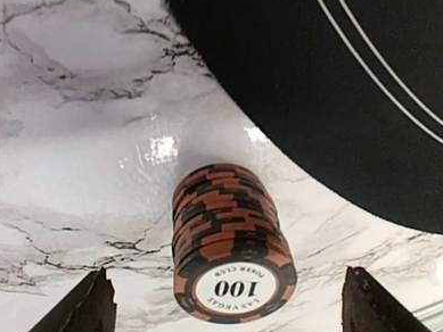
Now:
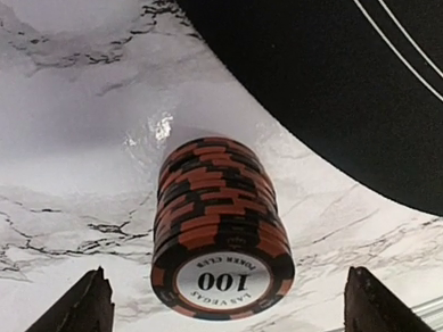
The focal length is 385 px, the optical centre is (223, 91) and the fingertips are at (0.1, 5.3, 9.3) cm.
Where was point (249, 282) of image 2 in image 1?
[258, 288]
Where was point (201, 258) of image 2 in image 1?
[218, 268]
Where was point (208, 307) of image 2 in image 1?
[222, 312]
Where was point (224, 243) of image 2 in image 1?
[239, 254]
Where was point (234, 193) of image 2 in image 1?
[244, 213]
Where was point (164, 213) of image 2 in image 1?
[183, 230]
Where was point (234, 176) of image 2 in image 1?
[243, 198]
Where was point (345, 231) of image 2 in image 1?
[337, 245]
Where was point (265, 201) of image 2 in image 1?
[270, 219]
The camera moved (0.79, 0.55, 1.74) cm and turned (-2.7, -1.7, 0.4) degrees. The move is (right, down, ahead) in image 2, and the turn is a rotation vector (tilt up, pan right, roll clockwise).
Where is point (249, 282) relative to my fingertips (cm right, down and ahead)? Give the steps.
In image 1: (258, 288)
Lens distortion: large, but it has little effect on this depth
With the camera's turn undone = (258, 288) rotated by (2.7, 1.7, -0.4) degrees = (270, 266)
Disparity in x = 270 - 249 = 21 px
Pixels from centre = 270 - 223 = 47 px
Depth = (focal length * move right - pixels from centre * move ahead) / disparity = (385 * 0.79 - 47 * 1.74) / 21 = (304.15 - 81.78) / 21 = 222.37 / 21 = 10.6 cm
Right of the camera: about 0.8 cm
Down from the camera: about 5.7 cm
Offset = (right, down, depth) - fingertips = (0.8, 5.7, 10.6) - (0.1, 5.3, 9.3) = (0.7, 0.4, 1.3) cm
Between the fingers? maybe
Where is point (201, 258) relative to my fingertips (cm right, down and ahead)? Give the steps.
In image 1: (218, 268)
Lens distortion: large, but it has little effect on this depth
With the camera's turn undone = (218, 268) rotated by (2.7, 1.7, -0.4) degrees = (231, 246)
Disparity in x = 231 - 201 = 30 px
Pixels from centre = 231 - 223 = 8 px
Depth = (focal length * move right - pixels from centre * move ahead) / disparity = (385 * 0.79 - 8 * 1.74) / 30 = (304.15 - 13.92) / 30 = 290.23 / 30 = 9.7 cm
Right of the camera: about -0.6 cm
Down from the camera: about 4.5 cm
Offset = (right, down, depth) - fingertips = (-0.6, 4.5, 9.7) - (0.1, 5.3, 9.3) = (-0.7, -0.8, 0.4) cm
Between the fingers? maybe
